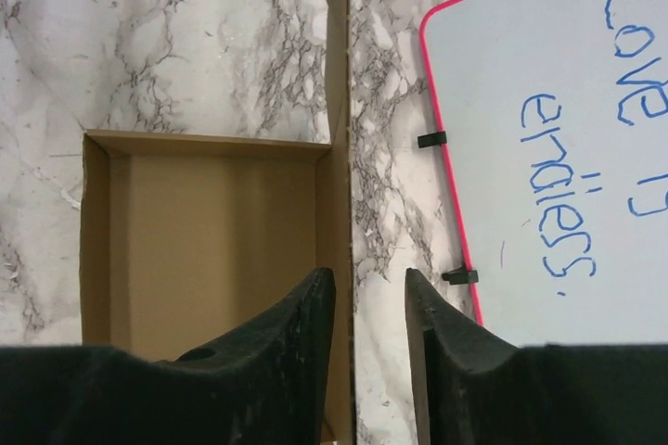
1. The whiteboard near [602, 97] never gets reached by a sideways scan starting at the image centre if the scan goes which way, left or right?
left
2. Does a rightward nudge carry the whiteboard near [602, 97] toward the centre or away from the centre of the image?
away from the centre
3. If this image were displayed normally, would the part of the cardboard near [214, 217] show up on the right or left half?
left
